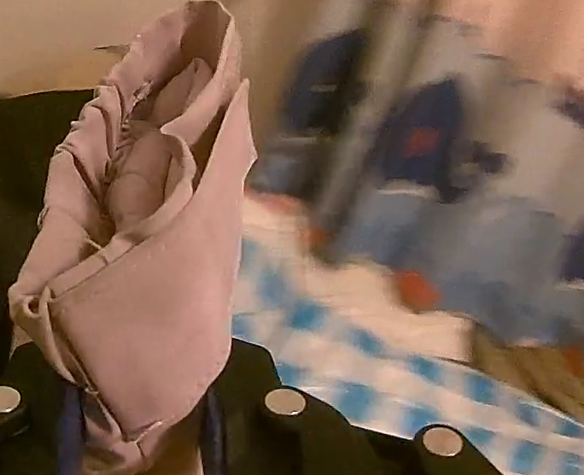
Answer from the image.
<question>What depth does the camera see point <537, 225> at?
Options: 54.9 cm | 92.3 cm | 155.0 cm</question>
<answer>92.3 cm</answer>
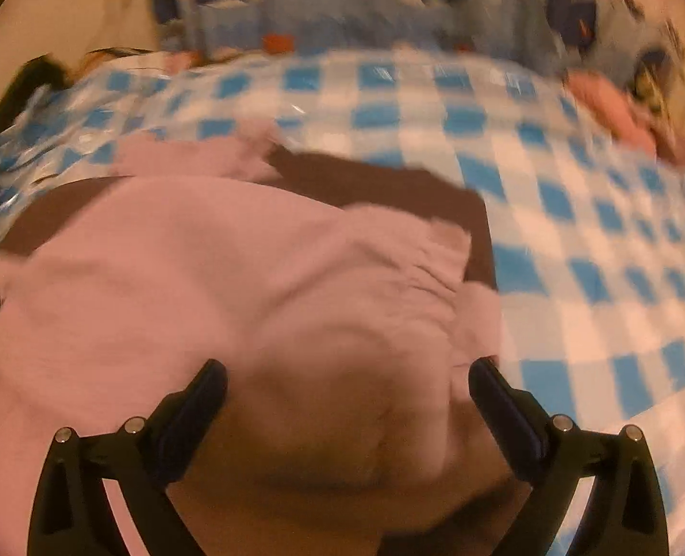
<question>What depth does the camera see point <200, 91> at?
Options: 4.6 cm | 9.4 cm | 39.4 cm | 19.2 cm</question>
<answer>39.4 cm</answer>
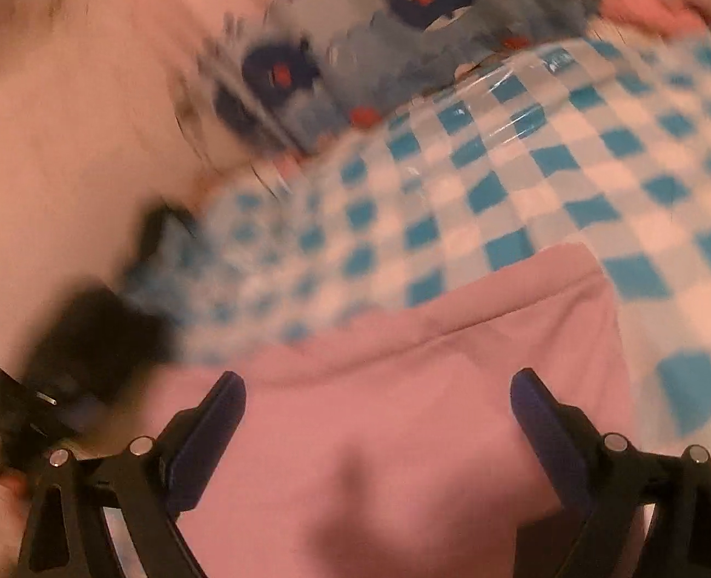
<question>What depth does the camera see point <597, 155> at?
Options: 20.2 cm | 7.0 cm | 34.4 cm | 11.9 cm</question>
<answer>34.4 cm</answer>
